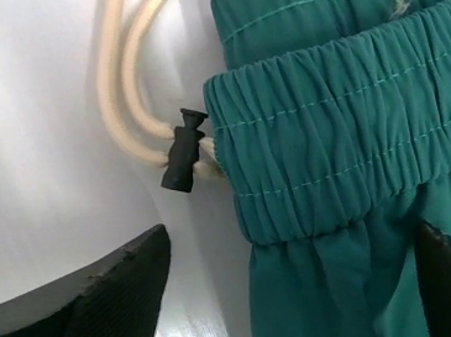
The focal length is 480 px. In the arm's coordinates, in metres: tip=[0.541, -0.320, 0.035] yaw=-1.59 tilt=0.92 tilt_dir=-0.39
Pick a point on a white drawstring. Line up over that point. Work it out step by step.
White drawstring: at (114, 68)
Spot straight below the gripper: (288, 228)
Gap right in the image ≈ -0.049 m
Gap up in the image ≈ 0.048 m
Image right, in the arm's axes = (cos(yaw), sin(yaw)) = (cos(-1.59), sin(-1.59)) = (-0.019, -1.000)
Image up, in the arm's axes = (-sin(yaw), cos(yaw)) = (1.000, -0.019)
Move = gap right × image right + gap up × image up = -0.049 × (-0.019, -1.000) + 0.048 × (1.000, -0.019) = (0.049, 0.048) m
Goal = tip + move = (0.541, -0.320) + (0.049, 0.048) = (0.590, -0.272) m
Length of the move = √(0.049² + 0.048²) = 0.069 m
Lined up already (within 0.02 m)? 0.069 ≥ 0.02, so no
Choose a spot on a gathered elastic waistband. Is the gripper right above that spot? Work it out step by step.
Gathered elastic waistband: at (388, 53)
Spot straight below the gripper: (288, 228)
Gap right in the image ≈ 0.017 m
Gap up in the image ≈ 0.050 m
Image right, in the arm's axes = (cos(yaw), sin(yaw)) = (cos(-1.59), sin(-1.59)) = (-0.019, -1.000)
Image up, in the arm's axes = (-sin(yaw), cos(yaw)) = (1.000, -0.019)
Move = gap right × image right + gap up × image up = 0.017 × (-0.019, -1.000) + 0.050 × (1.000, -0.019) = (0.050, -0.018) m
Goal = tip + move = (0.541, -0.320) + (0.050, -0.018) = (0.591, -0.338) m
Length of the move = √(0.050² + (-0.018)²) = 0.053 m
Lined up (within 0.02 m)? 0.053 ≥ 0.02, so no
